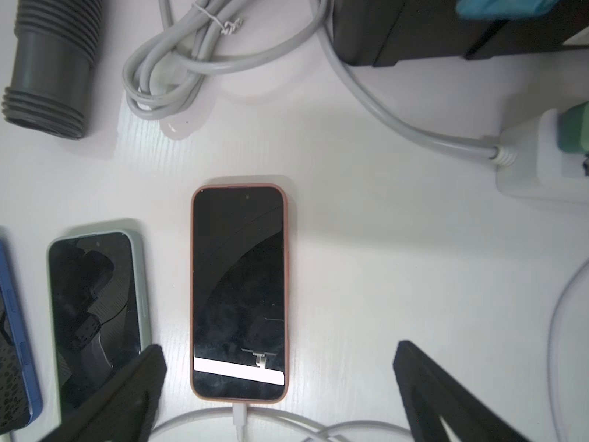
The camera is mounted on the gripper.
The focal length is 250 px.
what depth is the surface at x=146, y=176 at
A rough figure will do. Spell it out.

one hundred ninety-four millimetres

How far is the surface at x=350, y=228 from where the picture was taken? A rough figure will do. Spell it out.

one hundred ninety-eight millimetres

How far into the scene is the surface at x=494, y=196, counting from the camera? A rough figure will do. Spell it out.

two hundred millimetres

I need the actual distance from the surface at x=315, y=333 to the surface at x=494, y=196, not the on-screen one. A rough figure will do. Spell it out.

one hundred sixty-nine millimetres

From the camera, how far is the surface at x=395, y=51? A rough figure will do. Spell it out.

one hundred seventy-six millimetres

